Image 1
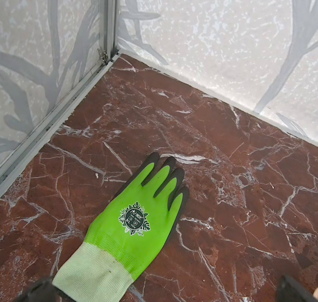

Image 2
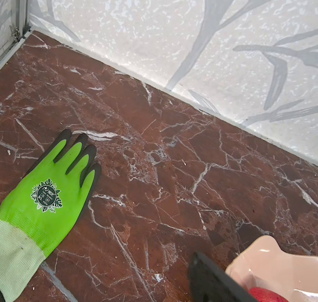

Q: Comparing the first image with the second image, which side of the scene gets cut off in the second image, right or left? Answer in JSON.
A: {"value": "left"}
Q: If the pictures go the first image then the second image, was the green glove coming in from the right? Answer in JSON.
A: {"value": "yes"}
